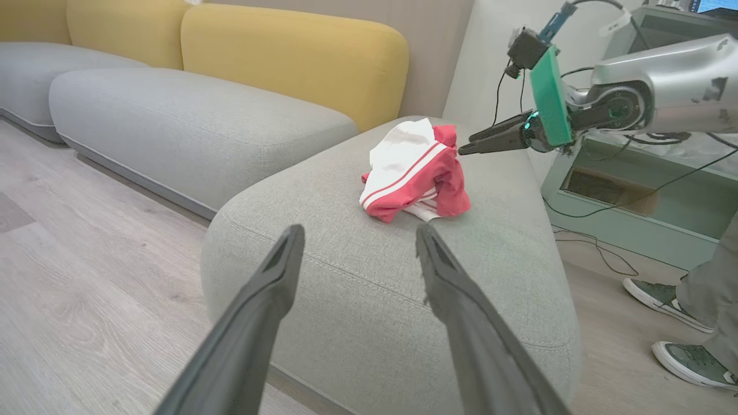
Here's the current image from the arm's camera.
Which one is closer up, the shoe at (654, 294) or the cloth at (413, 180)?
The cloth is in front.
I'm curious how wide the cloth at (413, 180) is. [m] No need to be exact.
roughly 0.14 meters
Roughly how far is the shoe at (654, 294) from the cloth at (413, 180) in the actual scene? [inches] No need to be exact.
Somewhere around 42 inches.
